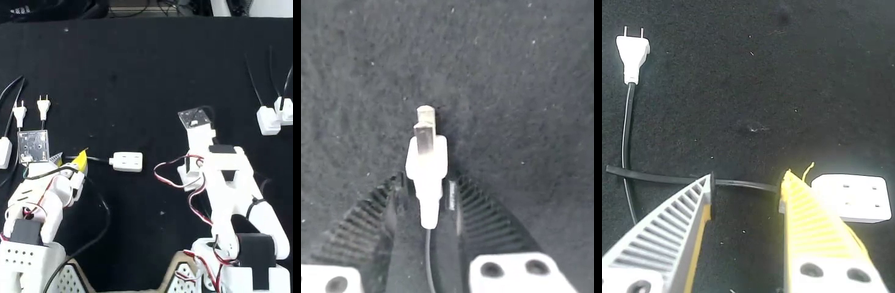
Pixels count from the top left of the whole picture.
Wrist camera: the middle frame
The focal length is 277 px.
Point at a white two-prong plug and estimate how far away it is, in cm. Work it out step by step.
Position in the image: (425, 159)
Edge pixels: (405, 165), (446, 169)
Size in pixels = sqrt((446 - 405)**2 + (169 - 165)**2) = 41 px
Physical size ~ 1.6 cm
Depth = focal length * physical size / size in pixels = 277 * 1.6 / 41 = 10.8 cm
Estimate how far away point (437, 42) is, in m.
0.097
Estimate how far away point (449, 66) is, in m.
0.100
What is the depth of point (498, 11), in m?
0.094
